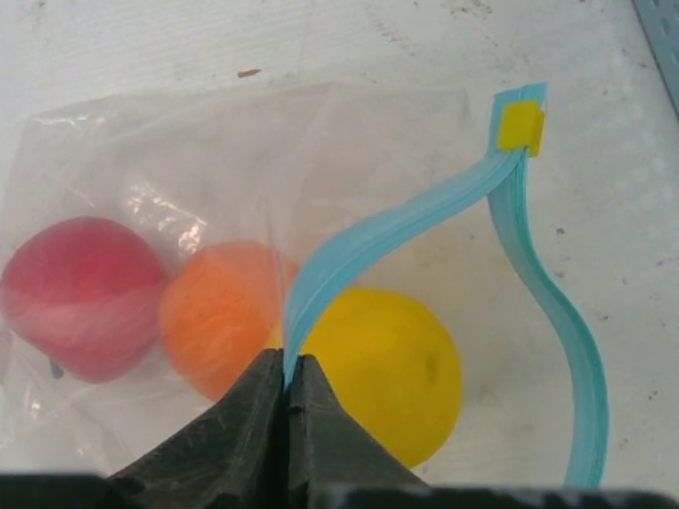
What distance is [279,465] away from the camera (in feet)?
0.35

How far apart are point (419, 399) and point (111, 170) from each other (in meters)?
0.22

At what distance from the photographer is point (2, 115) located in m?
0.36

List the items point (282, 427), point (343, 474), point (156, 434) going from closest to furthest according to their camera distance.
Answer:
point (343, 474)
point (282, 427)
point (156, 434)

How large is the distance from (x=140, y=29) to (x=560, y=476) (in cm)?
32.7

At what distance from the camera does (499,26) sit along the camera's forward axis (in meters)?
0.35

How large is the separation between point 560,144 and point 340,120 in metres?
0.12

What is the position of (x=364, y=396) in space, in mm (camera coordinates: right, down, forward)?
(8, 49, 227)

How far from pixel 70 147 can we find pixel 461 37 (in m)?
0.22

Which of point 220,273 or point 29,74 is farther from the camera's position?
point 29,74

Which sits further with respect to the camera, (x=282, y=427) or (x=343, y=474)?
(x=282, y=427)

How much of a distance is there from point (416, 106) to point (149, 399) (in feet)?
0.69

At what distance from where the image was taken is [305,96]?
0.35m

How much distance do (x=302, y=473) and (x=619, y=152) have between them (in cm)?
31.7

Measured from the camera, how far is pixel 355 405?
0.742 ft

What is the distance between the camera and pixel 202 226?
349 millimetres

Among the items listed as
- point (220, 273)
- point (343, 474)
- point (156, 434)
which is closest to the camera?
point (343, 474)

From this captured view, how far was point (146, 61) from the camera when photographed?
359 millimetres

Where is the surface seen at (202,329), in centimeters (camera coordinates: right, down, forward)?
(-5.5, 3.0, 25.8)

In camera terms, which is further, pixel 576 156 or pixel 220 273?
pixel 576 156

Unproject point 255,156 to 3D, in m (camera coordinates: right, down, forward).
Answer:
(-0.045, -0.052, 0.353)

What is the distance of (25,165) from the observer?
35.6cm

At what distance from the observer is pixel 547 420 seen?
0.34 m
